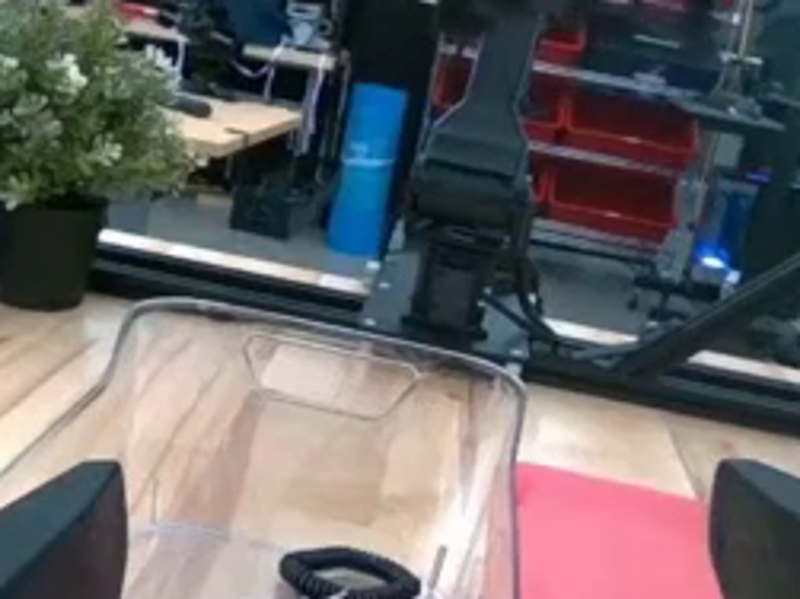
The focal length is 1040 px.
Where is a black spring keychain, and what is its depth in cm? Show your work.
Pixel: (393, 594)
Opposite edges: (285, 581), (419, 581)
Size in pixels = 419 - 285 = 134 px
Actual size ≈ 6.0 cm
Depth = focal length × actual size / size in pixels = 1040 × 6.0 / 134 = 46.6 cm
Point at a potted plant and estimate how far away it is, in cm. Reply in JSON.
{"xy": [30, 119], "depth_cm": 66.0}
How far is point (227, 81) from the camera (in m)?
3.665
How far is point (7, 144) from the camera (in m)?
0.670
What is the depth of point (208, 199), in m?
3.215
